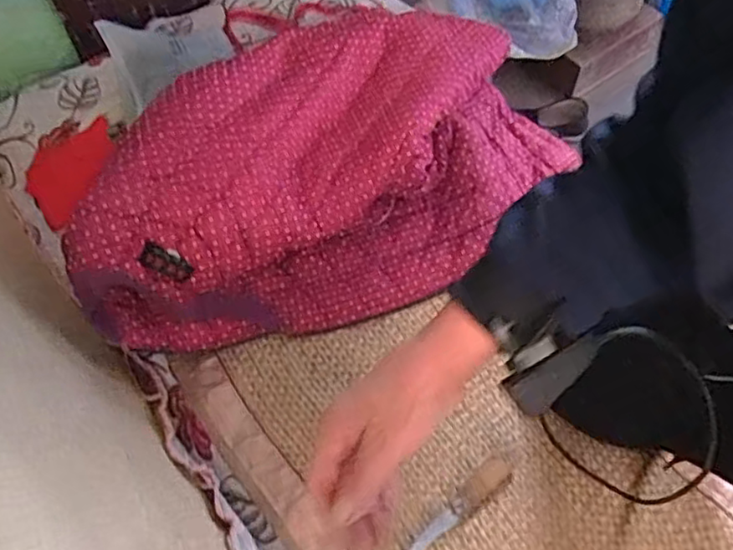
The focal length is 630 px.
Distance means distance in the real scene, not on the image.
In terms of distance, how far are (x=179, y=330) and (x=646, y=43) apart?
1210mm

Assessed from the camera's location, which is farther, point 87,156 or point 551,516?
point 87,156

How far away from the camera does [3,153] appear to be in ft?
2.808

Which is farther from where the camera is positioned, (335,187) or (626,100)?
(626,100)

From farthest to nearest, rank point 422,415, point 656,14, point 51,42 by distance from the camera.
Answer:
point 656,14 > point 51,42 > point 422,415

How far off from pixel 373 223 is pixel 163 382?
0.985 ft

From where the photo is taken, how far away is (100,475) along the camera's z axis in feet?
1.702

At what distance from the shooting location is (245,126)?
688 mm

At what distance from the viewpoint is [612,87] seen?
55.78 inches

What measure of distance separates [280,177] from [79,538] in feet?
1.274

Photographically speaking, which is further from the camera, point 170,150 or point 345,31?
point 345,31

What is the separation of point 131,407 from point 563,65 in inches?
42.74

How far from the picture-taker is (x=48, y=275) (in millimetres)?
725

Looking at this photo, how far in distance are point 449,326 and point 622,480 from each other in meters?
0.395

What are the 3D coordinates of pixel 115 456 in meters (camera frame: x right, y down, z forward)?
(-0.219, 0.157, 0.561)

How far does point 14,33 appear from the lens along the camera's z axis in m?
0.859

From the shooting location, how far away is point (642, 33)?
1.357 metres

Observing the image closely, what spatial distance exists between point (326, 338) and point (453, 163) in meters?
0.259

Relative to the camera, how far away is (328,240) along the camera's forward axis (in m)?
0.739

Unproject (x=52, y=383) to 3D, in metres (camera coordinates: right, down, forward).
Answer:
(-0.273, 0.094, 0.556)

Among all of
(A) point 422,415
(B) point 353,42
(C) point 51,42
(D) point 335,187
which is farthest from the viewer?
(C) point 51,42

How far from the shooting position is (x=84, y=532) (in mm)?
446

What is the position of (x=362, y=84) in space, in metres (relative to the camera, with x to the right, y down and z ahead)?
(-0.005, -0.237, 0.769)
